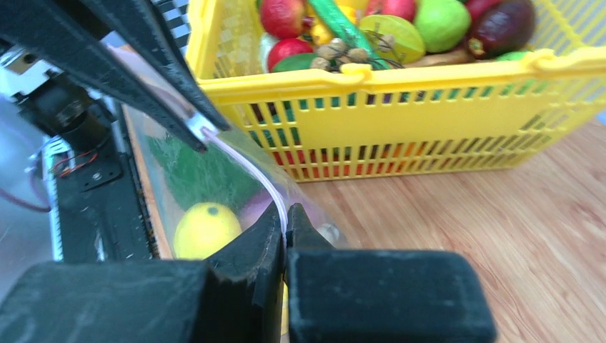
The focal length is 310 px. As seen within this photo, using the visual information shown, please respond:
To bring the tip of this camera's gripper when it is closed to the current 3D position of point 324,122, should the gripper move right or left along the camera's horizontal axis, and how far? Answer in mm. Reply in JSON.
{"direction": "right", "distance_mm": 32}

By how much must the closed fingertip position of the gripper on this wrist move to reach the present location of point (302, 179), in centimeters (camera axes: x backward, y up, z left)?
(-30.4, 0.3, -1.0)

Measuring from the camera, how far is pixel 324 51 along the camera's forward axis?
14.82 inches

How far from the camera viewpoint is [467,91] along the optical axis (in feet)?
0.958

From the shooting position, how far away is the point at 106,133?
1.747 ft

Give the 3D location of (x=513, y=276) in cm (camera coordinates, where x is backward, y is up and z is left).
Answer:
(-38.5, -13.6, -27.1)

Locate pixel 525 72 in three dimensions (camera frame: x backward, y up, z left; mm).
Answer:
(-246, 79, -183)

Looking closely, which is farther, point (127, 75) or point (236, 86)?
point (236, 86)

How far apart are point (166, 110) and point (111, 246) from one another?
0.404 m

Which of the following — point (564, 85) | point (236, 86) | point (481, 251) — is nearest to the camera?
point (236, 86)

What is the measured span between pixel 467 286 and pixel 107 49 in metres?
0.131

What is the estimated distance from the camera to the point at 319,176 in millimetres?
453

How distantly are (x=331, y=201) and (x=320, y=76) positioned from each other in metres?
0.243

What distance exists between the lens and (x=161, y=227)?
45.7 cm

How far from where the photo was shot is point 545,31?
1.304ft

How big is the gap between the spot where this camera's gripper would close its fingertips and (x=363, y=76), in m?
0.143

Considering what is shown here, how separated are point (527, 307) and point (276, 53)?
464mm

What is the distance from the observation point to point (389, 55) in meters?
0.403

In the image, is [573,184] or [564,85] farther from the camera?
[573,184]

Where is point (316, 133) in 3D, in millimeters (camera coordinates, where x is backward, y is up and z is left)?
(-338, 40, -19)

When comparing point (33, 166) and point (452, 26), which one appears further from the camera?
point (33, 166)

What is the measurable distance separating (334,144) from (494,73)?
0.172 metres

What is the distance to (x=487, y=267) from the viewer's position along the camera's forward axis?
393 mm

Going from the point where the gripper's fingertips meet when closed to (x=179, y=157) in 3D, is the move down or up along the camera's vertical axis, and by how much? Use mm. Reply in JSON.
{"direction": "up", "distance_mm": 26}

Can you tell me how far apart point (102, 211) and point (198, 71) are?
0.330 metres

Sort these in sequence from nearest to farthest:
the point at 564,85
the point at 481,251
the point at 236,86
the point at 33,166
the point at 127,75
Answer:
the point at 127,75
the point at 236,86
the point at 564,85
the point at 481,251
the point at 33,166

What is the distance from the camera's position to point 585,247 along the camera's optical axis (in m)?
0.396
